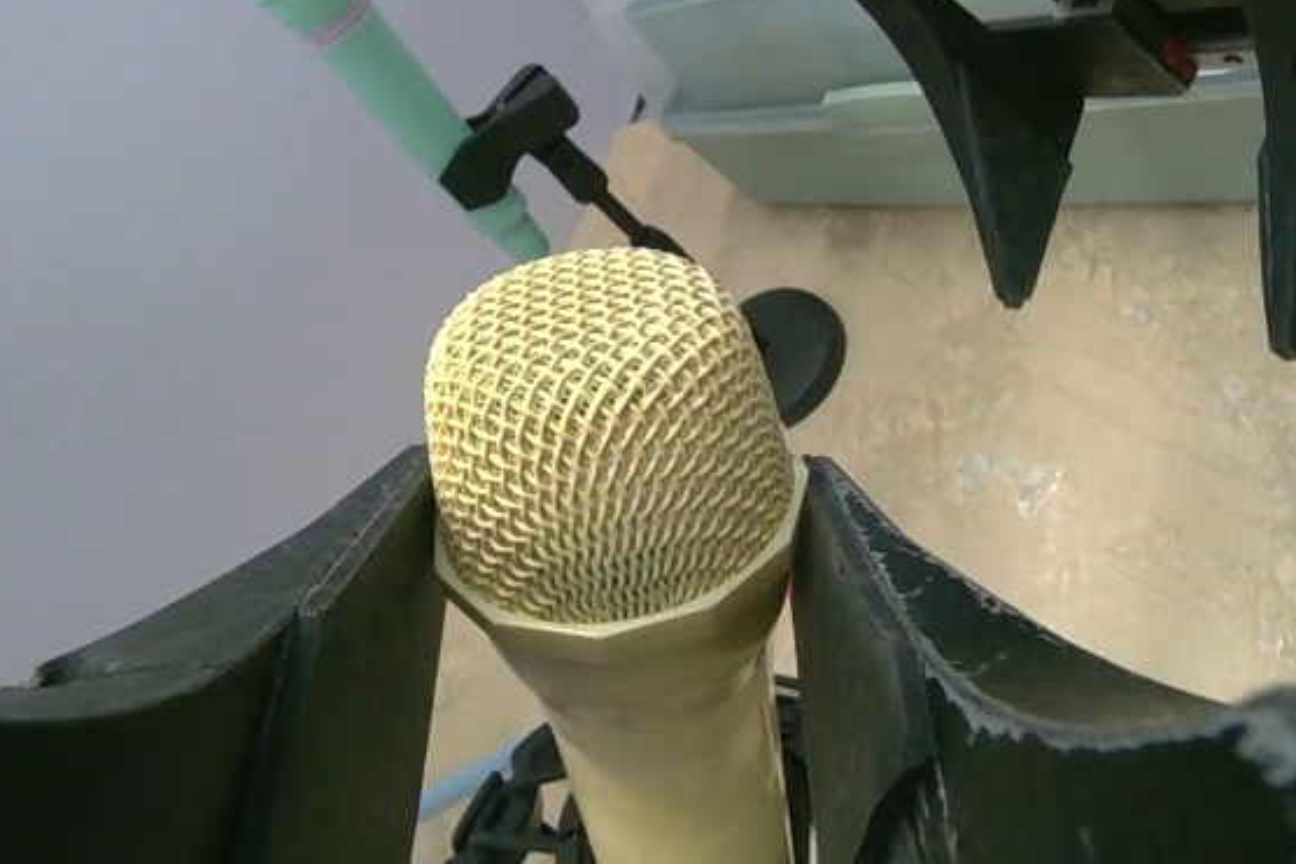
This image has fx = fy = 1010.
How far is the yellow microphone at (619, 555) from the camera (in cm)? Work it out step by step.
Real size ≈ 4.3 cm
Edges: (437, 555), (791, 555)
Size in pixels = 791 − 437 = 354 px
Depth = focal length × real size ÷ size in pixels = 1010 × 4.3 ÷ 354 = 12.3 cm
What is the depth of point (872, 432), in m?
0.608
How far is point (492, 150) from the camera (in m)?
0.507
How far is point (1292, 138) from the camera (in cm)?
23.9
